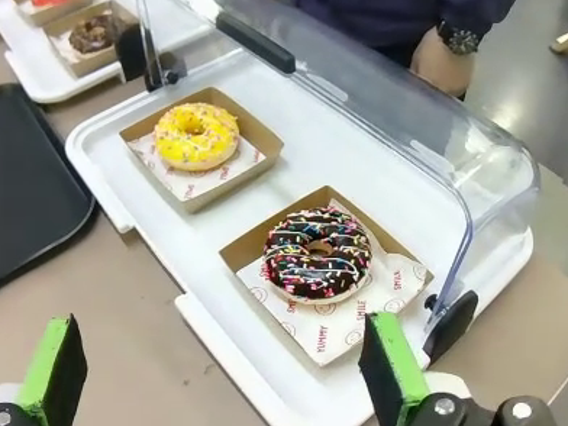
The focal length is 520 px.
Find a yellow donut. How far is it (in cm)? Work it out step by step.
Location: (194, 135)
Edges: (154, 136), (238, 136)
Size in the image = 238 - 154 = 84 px
True size ≈ 9.1 cm
Distance from the camera = focal length · true size / size in the image = 520 · 9.1 / 84 = 56.3 cm
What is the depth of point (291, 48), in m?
0.398
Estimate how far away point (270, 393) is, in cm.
36.6
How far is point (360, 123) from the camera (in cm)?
34.6
